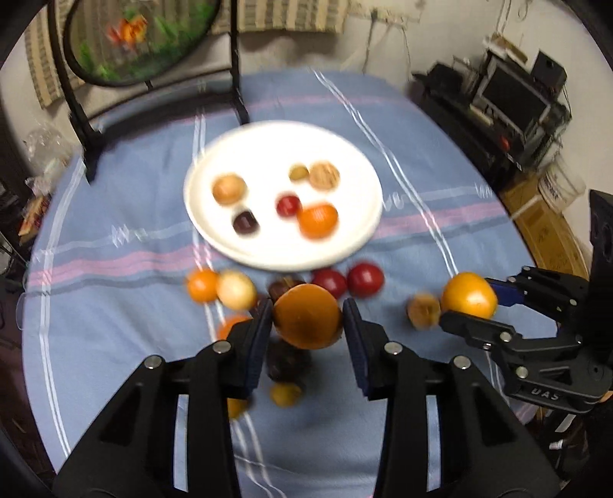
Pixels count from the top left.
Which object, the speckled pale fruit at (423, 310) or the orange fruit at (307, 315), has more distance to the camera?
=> The speckled pale fruit
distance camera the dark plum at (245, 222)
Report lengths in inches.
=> 10.0 inches
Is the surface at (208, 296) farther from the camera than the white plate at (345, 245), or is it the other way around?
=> The white plate at (345, 245)
